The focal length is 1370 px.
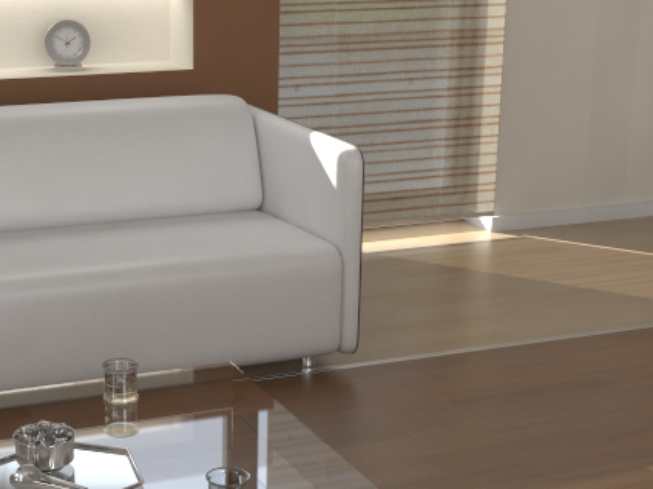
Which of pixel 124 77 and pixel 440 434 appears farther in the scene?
pixel 124 77

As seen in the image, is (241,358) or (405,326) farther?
(405,326)

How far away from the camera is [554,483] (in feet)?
10.8

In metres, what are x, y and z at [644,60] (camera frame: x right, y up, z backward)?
(1.29, 0.75, -5.76)

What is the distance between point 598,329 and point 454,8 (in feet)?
4.89

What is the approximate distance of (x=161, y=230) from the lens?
403 cm

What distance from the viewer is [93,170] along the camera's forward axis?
4098 millimetres

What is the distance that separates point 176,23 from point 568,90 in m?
1.68

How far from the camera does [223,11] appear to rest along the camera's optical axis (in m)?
4.80

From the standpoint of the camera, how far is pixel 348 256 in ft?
12.7

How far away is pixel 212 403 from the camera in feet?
9.56

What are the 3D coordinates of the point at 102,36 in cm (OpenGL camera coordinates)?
(-81, 75, -489)

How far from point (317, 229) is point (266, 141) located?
43 centimetres

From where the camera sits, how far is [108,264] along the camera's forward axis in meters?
3.63

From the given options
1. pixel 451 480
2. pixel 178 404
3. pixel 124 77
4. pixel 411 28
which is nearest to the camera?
pixel 178 404

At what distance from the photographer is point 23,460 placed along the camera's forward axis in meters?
2.52

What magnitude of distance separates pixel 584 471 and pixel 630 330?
1147 mm

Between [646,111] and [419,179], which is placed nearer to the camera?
[419,179]

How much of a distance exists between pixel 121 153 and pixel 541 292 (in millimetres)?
1584

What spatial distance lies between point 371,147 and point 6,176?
172 centimetres

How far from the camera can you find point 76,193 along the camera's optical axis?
4.07 metres

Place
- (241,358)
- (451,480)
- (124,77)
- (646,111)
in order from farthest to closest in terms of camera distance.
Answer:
(646,111) > (124,77) > (241,358) > (451,480)

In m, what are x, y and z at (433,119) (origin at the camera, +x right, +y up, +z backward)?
(0.41, 0.48, -5.37)
